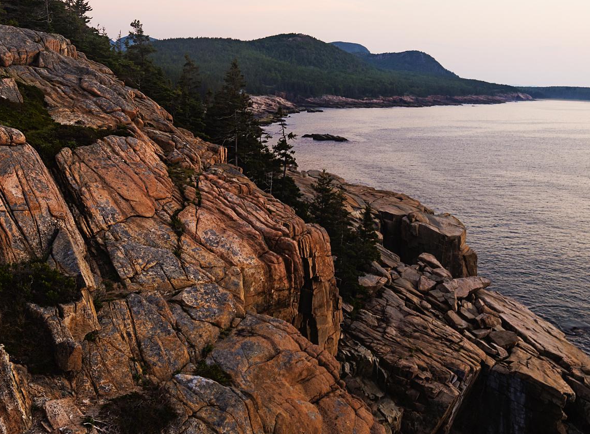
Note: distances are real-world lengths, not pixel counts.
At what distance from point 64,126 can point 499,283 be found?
46.5 metres

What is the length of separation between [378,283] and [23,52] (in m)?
31.2

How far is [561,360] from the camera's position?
3231 centimetres

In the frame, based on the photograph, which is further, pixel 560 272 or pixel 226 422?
pixel 560 272

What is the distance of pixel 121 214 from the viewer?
2313 cm

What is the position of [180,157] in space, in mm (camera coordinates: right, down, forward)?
(-7274, -3934, 29563)

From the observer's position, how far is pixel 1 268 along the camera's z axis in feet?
60.1

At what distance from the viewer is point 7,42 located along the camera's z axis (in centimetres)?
3216

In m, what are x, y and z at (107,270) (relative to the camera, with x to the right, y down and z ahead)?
(-8.28, 2.27, 21.08)

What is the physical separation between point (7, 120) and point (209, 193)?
11121 mm

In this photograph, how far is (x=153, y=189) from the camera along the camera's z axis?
25.1 meters

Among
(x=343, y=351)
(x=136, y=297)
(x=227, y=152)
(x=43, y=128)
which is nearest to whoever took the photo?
(x=136, y=297)

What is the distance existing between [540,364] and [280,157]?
33.9 m

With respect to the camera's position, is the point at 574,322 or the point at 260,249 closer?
the point at 260,249

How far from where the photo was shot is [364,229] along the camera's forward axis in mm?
44211

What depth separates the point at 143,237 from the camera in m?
22.7

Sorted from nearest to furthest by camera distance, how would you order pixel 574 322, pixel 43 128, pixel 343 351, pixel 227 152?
pixel 43 128
pixel 343 351
pixel 574 322
pixel 227 152

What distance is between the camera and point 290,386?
64.6 feet

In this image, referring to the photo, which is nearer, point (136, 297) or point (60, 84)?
point (136, 297)

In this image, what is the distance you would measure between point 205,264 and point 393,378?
1368 cm

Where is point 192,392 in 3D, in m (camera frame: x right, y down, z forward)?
(-3.75, 6.42, 17.88)

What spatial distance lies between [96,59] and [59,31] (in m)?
10.0

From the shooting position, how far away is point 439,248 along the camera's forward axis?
49.8 m
